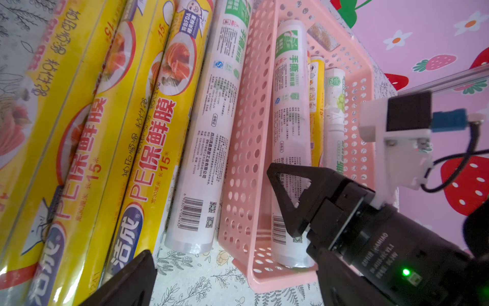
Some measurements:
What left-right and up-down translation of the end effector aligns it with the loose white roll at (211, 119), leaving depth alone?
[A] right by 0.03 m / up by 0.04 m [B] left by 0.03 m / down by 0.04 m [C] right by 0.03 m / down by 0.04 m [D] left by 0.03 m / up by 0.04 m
D
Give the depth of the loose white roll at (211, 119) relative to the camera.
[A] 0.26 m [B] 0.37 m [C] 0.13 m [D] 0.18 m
D
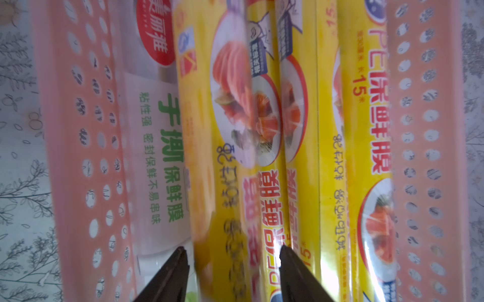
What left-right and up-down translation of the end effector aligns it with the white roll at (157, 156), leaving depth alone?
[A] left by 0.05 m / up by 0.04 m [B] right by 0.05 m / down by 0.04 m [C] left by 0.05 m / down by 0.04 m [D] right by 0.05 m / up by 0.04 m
A
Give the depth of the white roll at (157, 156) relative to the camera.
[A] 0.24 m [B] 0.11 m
B
